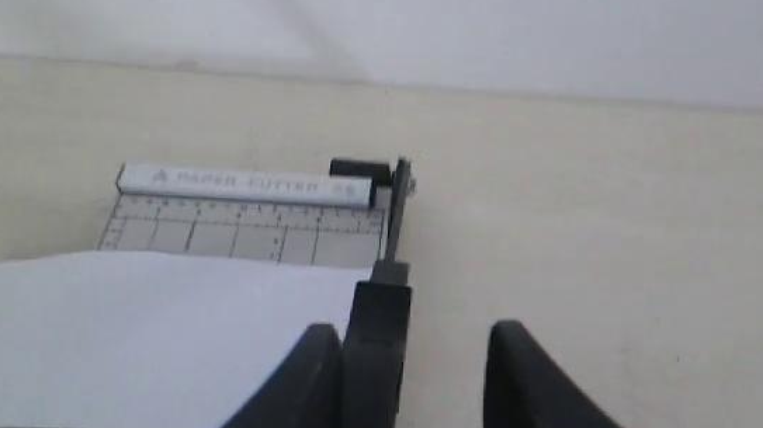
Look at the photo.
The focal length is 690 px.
What about the paper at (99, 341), within 16 cm of the jaw tips? Answer: no
